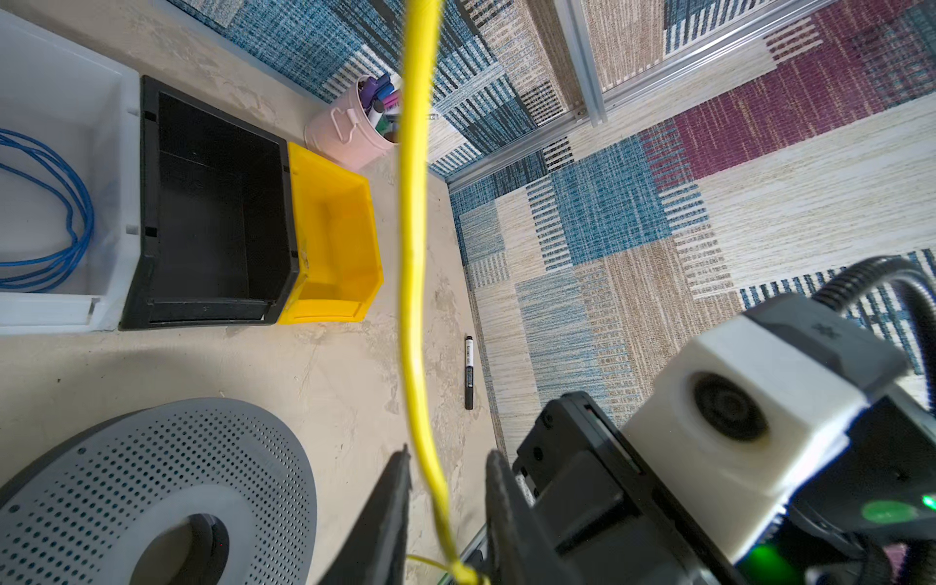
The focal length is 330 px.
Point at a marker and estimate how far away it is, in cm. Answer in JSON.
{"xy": [469, 342], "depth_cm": 73.0}
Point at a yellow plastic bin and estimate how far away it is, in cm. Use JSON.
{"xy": [339, 281], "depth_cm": 46.5}
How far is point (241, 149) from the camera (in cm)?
34.5
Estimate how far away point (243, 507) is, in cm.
25.2
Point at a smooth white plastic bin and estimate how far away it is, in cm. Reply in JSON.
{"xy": [69, 94], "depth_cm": 24.4}
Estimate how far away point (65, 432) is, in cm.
23.0
